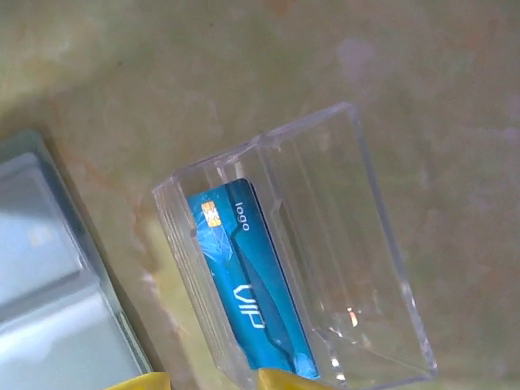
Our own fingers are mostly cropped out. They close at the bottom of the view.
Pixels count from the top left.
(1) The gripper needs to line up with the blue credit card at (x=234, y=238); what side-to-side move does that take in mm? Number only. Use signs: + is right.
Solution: +9
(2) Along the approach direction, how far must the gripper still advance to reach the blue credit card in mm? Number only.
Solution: 74
